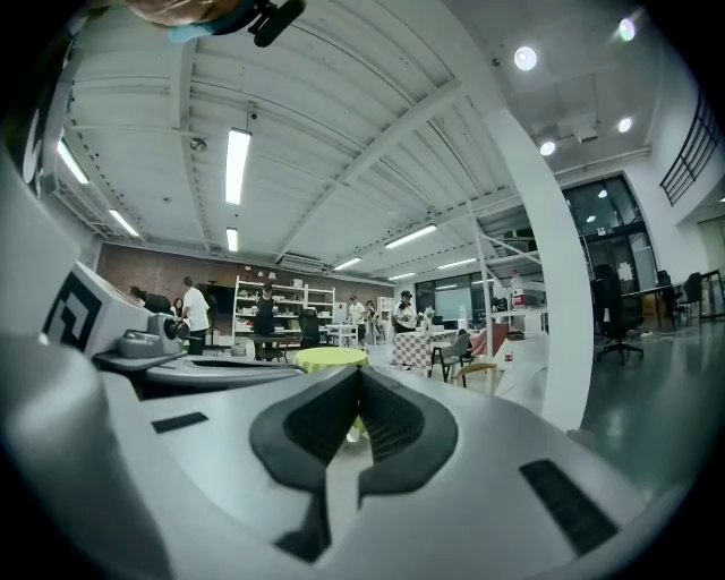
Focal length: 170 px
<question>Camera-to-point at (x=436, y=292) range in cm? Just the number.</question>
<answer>561</answer>
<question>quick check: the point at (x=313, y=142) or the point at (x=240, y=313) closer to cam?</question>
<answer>point at (x=313, y=142)</answer>
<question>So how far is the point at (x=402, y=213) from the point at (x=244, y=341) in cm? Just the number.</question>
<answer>493</answer>
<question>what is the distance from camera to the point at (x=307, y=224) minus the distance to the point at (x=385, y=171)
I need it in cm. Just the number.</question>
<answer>93</answer>
